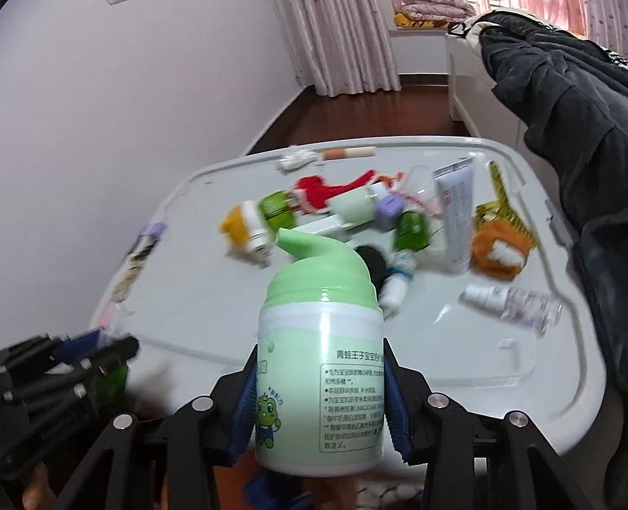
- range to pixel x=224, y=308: 291 millimetres
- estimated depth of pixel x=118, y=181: 619 millimetres
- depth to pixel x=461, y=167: 181 millimetres
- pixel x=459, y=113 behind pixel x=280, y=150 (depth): 517 millimetres
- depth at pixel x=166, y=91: 730 millimetres
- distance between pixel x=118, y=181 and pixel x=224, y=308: 616 millimetres
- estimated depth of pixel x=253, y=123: 1260 millimetres
